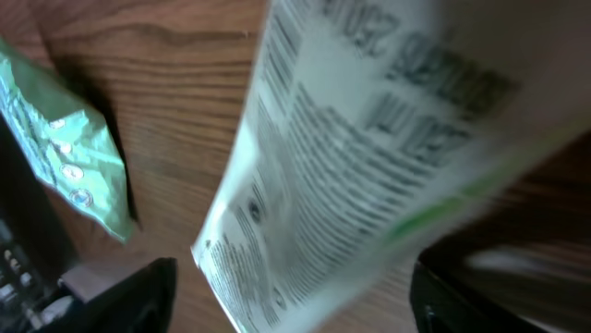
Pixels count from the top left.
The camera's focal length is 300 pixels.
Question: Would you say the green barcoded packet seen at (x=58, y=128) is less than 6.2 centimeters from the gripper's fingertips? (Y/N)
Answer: N

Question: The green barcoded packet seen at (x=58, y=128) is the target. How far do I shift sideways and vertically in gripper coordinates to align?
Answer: left: 12.5 centimeters, then up: 2.3 centimeters

